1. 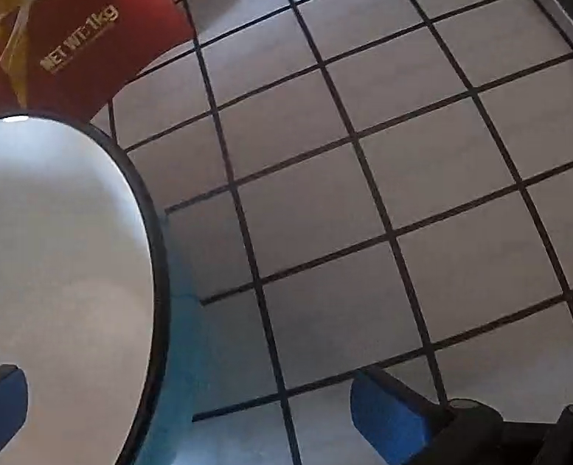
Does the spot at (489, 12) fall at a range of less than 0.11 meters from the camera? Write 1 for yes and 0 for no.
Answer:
0
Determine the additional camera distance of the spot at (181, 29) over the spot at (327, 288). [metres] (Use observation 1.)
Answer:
0.059 meters
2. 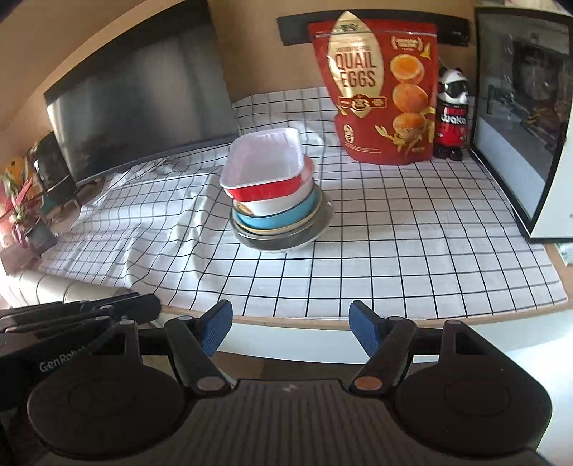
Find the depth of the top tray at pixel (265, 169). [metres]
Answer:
0.430 meters
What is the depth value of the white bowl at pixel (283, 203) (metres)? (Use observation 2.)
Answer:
0.391 meters
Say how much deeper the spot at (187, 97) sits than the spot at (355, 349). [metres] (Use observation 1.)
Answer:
0.063 meters
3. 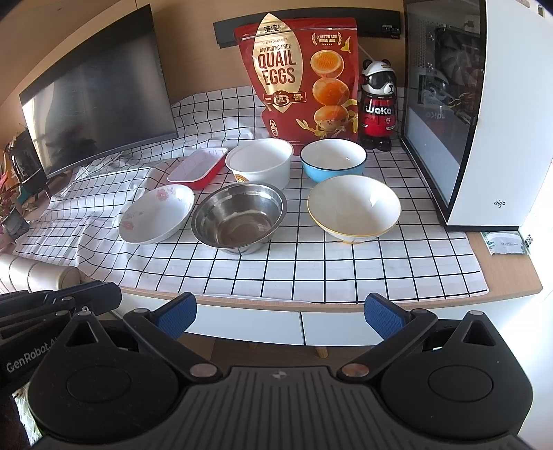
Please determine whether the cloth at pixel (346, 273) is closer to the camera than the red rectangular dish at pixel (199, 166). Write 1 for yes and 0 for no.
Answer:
1
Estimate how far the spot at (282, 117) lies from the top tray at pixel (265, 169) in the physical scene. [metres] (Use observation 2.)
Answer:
0.354 meters
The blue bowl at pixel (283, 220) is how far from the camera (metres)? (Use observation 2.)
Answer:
0.414 meters
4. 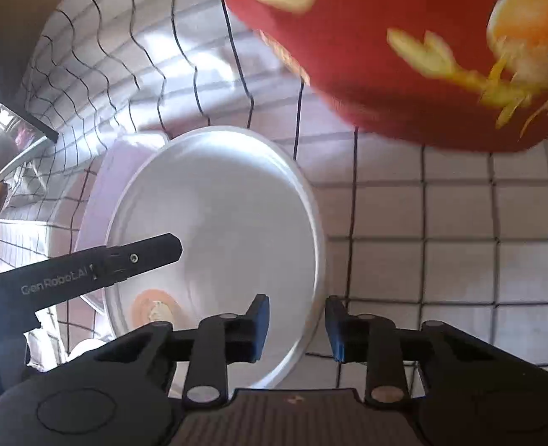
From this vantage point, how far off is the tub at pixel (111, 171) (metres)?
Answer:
0.322 meters
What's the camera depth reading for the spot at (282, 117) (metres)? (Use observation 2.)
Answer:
0.698 meters
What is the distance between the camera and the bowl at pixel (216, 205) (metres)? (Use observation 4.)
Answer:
0.168 meters
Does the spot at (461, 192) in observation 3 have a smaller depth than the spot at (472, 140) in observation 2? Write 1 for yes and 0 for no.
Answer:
1
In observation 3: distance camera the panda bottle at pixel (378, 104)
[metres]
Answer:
0.549 meters
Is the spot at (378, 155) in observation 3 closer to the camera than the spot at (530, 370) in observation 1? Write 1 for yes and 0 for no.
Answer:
0
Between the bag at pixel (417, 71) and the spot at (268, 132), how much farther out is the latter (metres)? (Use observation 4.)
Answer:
0.135 meters
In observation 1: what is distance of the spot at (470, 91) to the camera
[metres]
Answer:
0.191 meters
